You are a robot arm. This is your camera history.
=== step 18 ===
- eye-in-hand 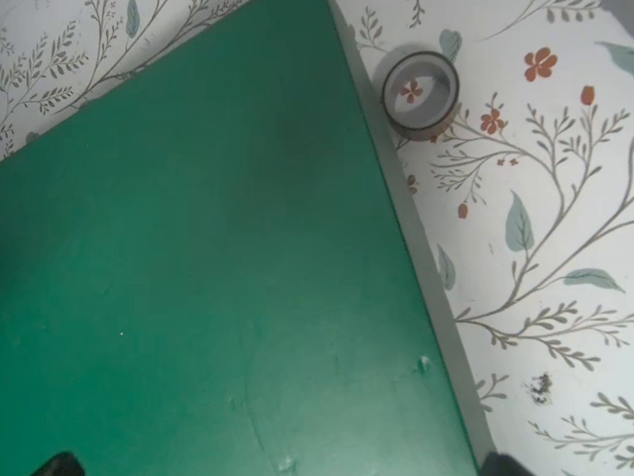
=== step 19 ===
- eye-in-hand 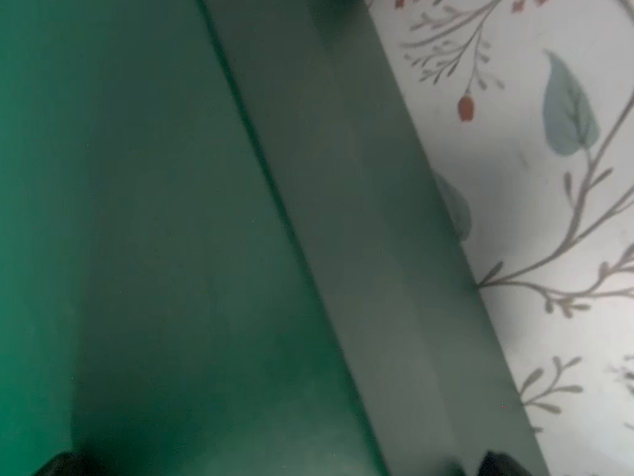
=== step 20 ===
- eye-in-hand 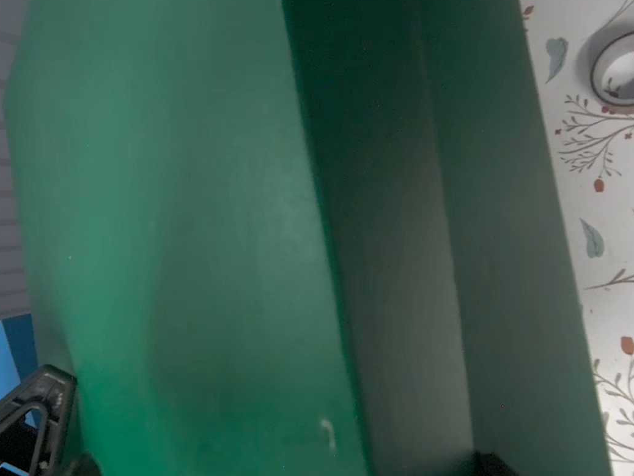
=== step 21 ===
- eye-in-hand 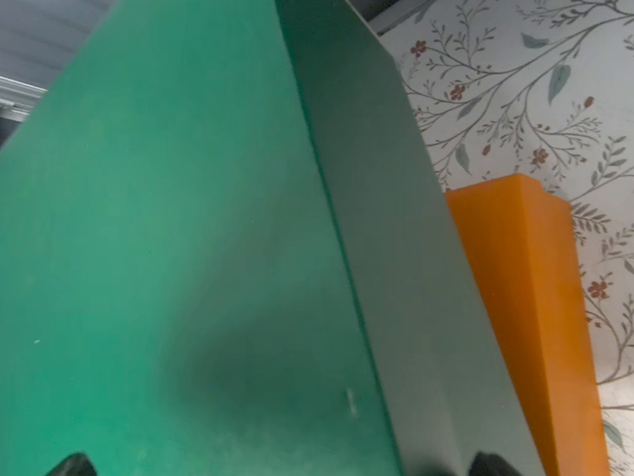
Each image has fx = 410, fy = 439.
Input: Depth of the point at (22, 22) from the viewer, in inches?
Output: I'd say 19.9 inches.
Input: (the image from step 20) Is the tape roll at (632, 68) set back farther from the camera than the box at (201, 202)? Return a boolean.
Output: true
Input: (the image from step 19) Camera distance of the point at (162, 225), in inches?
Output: Roughly 2.9 inches from the viewpoint.
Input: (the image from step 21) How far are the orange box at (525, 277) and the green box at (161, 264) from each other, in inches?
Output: Approximately 9.1 inches.
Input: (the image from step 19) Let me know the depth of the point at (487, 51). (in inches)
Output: The point at (487, 51) sits about 5.9 inches away.
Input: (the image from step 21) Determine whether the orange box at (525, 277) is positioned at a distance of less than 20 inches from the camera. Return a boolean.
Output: true
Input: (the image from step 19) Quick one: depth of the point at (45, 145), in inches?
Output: Roughly 3.3 inches.
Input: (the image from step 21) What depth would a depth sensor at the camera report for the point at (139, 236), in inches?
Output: It's roughly 5.0 inches from the lens.
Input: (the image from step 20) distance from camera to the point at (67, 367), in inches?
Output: Roughly 7.3 inches.
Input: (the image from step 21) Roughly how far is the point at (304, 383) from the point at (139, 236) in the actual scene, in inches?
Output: Roughly 2.9 inches in a straight line.
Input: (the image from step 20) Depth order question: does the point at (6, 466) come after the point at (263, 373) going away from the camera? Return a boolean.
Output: true
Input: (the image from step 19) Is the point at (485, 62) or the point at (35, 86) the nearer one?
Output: The point at (35, 86), I think.
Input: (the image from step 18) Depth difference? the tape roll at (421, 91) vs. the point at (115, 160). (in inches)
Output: About 2.3 inches further away.
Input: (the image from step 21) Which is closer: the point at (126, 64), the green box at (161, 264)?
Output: The green box at (161, 264) is nearer the lens.
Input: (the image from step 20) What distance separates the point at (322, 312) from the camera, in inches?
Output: It's roughly 2.6 inches from the lens.
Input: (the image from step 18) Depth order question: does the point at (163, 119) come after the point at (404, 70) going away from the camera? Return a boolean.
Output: false
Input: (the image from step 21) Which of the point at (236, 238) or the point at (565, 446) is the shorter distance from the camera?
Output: The point at (236, 238) is the nearer one.
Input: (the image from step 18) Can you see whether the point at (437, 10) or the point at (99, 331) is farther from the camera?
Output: The point at (437, 10), I'd say.
